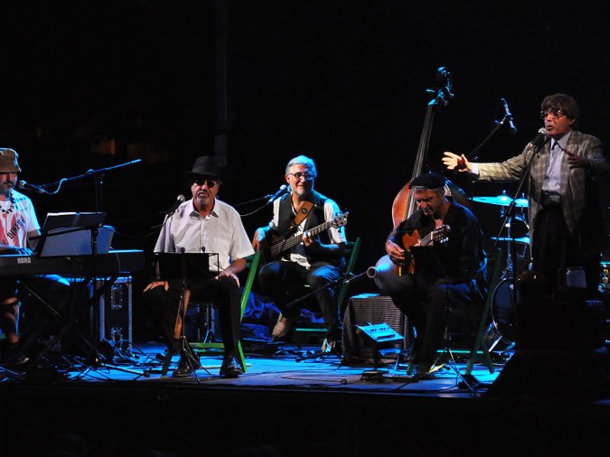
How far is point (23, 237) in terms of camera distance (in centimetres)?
1430

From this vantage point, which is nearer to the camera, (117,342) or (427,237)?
(427,237)

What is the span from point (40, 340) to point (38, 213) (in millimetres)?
7366

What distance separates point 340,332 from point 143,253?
307cm

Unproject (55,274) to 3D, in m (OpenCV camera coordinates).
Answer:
(-1.66, 0.30, 12.37)

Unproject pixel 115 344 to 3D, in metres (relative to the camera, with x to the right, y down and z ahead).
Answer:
(-1.64, 1.00, 15.98)

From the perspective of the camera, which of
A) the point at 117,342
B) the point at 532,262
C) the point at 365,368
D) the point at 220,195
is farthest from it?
the point at 220,195

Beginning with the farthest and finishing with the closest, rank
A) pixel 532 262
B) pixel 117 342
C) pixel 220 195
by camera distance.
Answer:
pixel 220 195 → pixel 117 342 → pixel 532 262

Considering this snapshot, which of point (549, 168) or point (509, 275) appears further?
point (509, 275)

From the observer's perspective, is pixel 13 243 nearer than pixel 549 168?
No

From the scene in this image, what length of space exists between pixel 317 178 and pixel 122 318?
277cm

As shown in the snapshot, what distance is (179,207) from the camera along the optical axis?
13.5 m

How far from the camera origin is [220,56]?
783 inches

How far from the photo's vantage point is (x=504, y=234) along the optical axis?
642 inches

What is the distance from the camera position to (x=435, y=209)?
12.6m

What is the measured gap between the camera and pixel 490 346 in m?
15.0

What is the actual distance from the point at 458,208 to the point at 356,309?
190 centimetres

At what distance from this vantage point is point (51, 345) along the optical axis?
38.9ft

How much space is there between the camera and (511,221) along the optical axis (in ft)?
51.8

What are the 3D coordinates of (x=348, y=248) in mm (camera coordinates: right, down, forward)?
(379, 177, 16169)

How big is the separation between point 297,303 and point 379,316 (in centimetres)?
124

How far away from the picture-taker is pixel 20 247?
44.8ft

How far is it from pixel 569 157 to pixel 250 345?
6433mm
